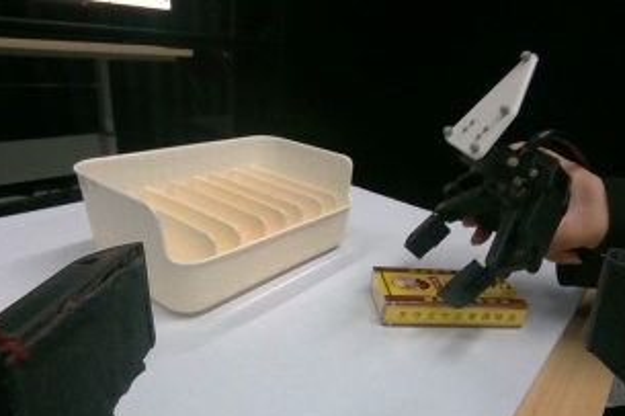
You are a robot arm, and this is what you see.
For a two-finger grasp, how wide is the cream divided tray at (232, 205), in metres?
approx. 0.229 metres
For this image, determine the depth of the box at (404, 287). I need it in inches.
approx. 14.5 inches
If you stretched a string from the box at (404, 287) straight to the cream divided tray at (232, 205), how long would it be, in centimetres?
approx. 16.3 centimetres
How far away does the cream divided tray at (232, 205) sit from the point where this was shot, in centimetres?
approx. 38.7 centimetres
